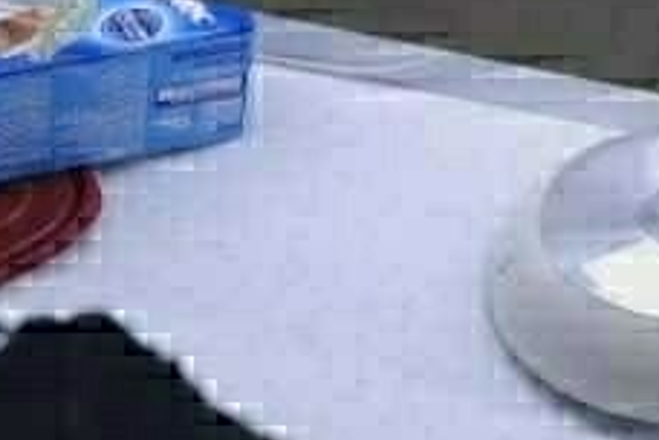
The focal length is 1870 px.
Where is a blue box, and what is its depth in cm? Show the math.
Pixel: (108, 76)
Opposite edges: (36, 11), (58, 168)
Size in pixels = √((58 - 36)² + (168 - 11)²) = 159 px
Real size ≈ 7.0 cm
Depth = focal length × real size / size in pixels = 1870 × 7.0 / 159 = 82.3 cm
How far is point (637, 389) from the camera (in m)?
0.72
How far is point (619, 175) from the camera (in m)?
0.78
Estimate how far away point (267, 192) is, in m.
0.83
